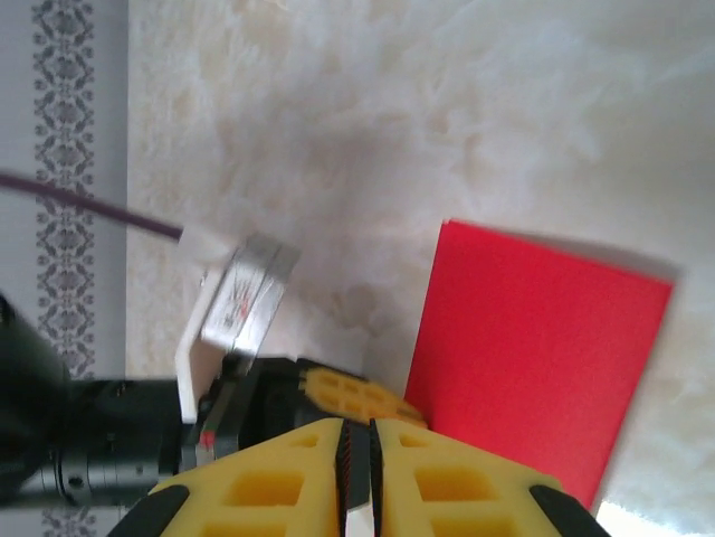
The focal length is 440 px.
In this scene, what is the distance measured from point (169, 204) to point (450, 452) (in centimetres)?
48.8

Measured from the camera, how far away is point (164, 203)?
50.4 cm

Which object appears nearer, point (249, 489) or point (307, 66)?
point (249, 489)

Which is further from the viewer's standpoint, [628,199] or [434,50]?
[434,50]

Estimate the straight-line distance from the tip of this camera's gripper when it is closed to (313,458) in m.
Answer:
0.024

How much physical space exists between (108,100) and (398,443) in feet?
2.414

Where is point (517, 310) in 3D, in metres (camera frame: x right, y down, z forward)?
(0.065, 0.015, 0.177)

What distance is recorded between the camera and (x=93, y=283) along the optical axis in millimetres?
656

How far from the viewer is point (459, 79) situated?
0.194m

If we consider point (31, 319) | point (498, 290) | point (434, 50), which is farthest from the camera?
point (31, 319)

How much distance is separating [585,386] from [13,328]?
202mm

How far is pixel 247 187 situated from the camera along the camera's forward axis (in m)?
0.349

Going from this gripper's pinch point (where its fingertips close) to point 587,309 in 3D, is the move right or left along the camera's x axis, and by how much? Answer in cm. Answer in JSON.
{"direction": "right", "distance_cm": 8.1}

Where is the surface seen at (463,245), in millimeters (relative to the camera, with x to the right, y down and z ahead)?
(47, -12, 196)

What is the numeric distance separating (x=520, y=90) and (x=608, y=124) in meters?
0.039

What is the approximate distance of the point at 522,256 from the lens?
175 mm

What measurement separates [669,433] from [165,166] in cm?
50.9

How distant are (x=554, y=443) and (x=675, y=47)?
0.140m

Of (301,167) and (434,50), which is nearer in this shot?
(434,50)

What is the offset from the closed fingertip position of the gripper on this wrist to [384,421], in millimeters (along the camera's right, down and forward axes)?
(5, -6, -7)

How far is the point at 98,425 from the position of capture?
185 mm

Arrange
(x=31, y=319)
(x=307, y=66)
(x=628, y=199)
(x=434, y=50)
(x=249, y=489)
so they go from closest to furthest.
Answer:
(x=249, y=489), (x=628, y=199), (x=434, y=50), (x=307, y=66), (x=31, y=319)

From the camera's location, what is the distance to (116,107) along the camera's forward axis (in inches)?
25.55

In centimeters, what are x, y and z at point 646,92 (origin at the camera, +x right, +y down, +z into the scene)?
(9.3, -5.8, 14.0)

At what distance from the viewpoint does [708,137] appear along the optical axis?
0.129m

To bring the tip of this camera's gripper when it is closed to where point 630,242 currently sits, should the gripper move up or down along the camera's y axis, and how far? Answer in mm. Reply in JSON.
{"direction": "up", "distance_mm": 46}

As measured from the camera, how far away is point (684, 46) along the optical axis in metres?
0.133
